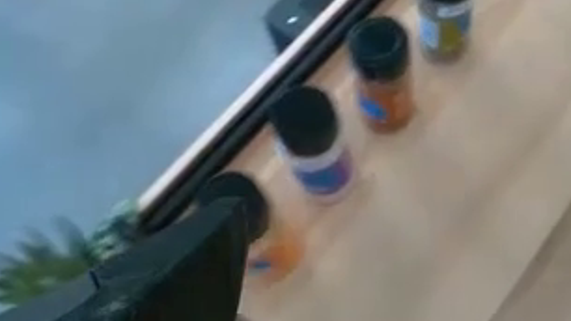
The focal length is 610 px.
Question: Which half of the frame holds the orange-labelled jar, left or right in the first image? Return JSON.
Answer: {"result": "right"}

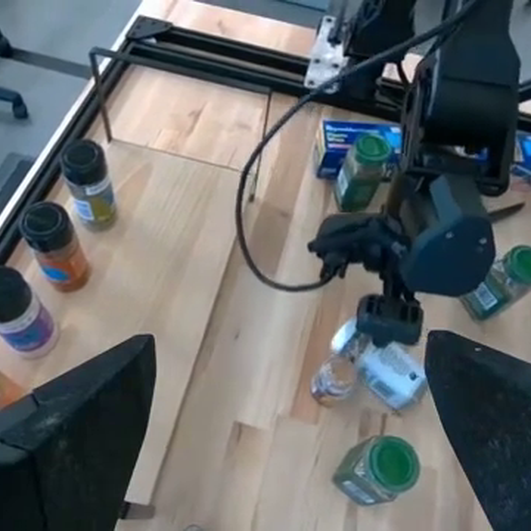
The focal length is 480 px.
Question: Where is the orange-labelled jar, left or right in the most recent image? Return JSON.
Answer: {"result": "left"}

